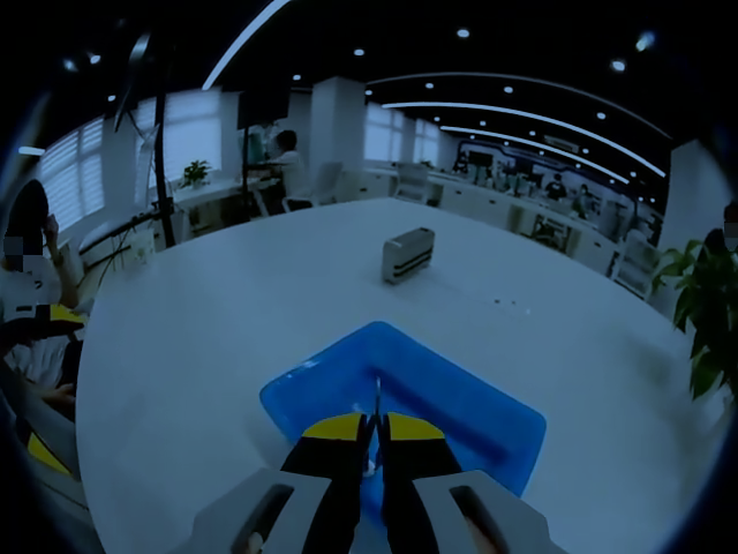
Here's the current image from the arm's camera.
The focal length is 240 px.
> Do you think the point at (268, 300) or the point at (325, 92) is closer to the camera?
the point at (268, 300)
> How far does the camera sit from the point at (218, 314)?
~280 millimeters
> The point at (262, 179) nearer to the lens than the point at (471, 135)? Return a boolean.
true
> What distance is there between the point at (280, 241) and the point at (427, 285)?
~333 millimeters
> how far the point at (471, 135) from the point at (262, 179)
~5587 millimeters
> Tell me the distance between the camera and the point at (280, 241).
~508 millimeters
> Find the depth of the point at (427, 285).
~382 millimeters
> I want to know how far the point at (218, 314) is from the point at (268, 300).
~74 millimeters
